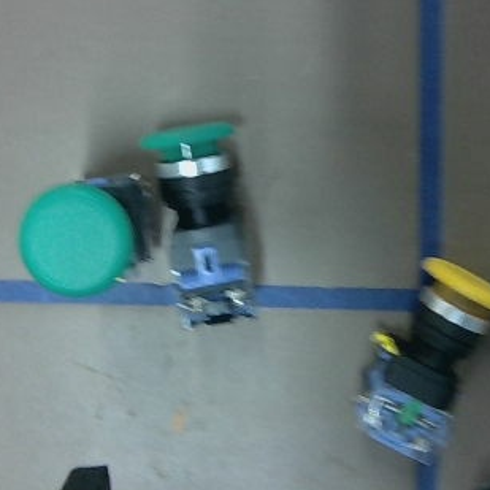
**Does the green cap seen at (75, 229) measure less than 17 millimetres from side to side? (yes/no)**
no

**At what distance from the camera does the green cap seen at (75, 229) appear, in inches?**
9.7 inches

